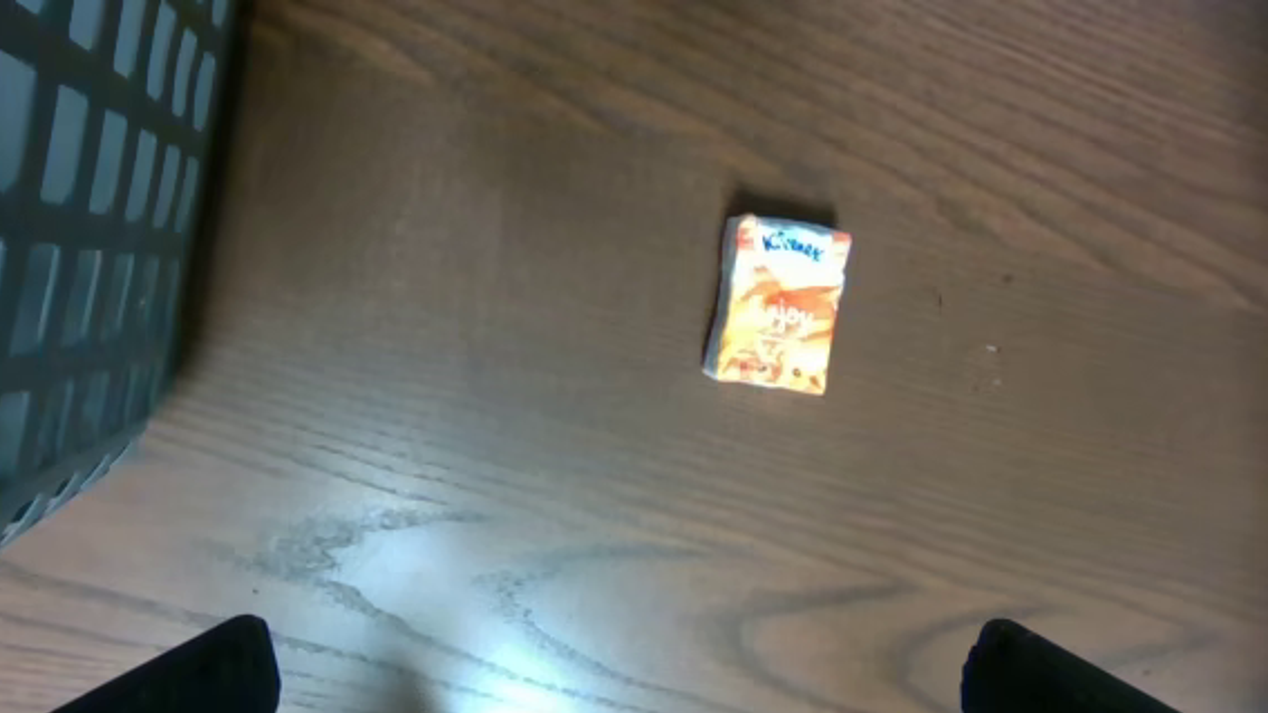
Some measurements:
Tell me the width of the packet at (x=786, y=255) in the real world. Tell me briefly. The width of the packet at (x=786, y=255) is 0.052 metres.
